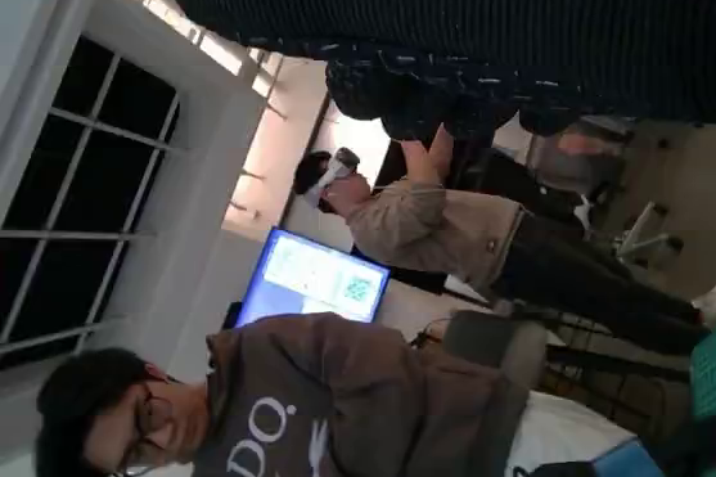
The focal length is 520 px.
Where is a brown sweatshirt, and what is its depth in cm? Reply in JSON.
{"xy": [329, 408], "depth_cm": 77.8}
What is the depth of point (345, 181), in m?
1.488
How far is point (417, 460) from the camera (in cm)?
74.1
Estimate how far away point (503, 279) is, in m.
1.348
